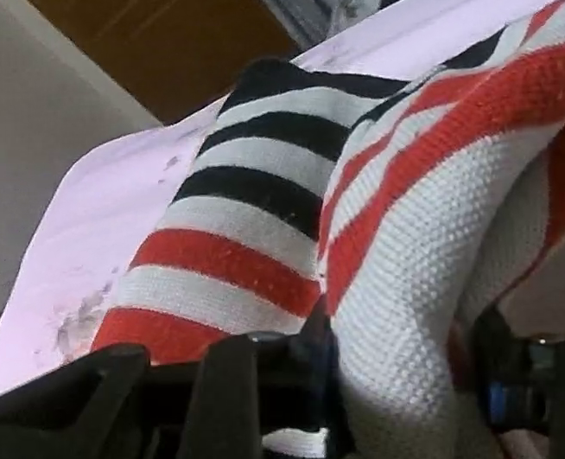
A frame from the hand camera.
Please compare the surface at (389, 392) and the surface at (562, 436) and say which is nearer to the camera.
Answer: The closer one is the surface at (562, 436).
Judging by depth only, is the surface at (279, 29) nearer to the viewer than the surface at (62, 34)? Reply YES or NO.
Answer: YES
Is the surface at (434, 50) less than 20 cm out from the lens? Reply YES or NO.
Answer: NO
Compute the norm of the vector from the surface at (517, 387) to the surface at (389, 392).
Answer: The distance is about 2.0 cm.
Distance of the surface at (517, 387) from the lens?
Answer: Approximately 8.8 cm.
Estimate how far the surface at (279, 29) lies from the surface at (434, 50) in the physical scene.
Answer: Estimated: 175.0 cm.
